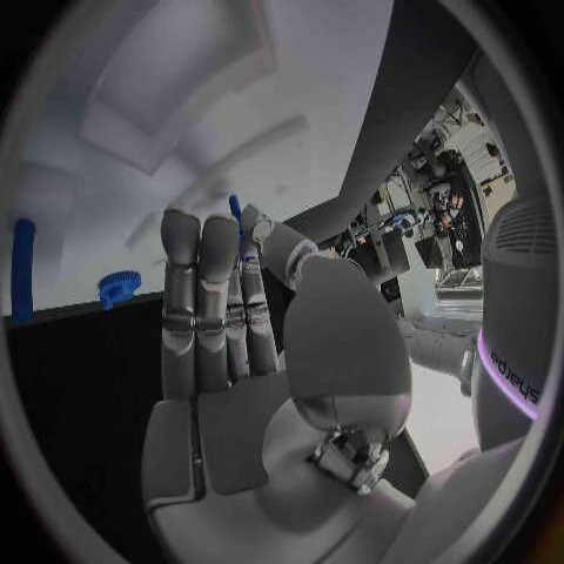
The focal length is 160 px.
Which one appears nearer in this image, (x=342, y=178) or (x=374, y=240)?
(x=342, y=178)

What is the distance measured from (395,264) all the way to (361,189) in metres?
1.115

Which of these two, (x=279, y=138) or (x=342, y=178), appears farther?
(x=342, y=178)

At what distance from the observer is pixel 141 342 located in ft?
1.645

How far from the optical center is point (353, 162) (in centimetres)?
15.3

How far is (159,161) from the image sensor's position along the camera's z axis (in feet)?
0.208

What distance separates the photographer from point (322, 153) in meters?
0.119

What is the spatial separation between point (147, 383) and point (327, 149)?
807mm

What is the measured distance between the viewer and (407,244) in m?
2.476

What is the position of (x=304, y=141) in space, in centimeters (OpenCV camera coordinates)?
(2.0, -8.4, 10.0)

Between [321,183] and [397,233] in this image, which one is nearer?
[321,183]

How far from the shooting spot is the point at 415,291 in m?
2.522

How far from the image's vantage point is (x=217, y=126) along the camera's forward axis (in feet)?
0.211

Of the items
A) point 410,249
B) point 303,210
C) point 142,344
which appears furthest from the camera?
point 410,249

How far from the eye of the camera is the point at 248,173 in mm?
108

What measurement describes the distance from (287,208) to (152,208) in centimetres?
15.8

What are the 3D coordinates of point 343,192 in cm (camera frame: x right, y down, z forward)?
(10.7, -11.5, 22.6)

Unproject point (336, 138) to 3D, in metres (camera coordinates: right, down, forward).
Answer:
(0.049, -0.095, 0.105)

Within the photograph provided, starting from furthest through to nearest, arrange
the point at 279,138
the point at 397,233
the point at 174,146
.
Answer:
the point at 397,233 > the point at 279,138 > the point at 174,146

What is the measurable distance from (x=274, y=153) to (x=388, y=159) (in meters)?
0.175

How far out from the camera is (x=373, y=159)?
154 mm

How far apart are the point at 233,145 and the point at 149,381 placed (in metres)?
0.764

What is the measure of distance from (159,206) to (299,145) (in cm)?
11.1
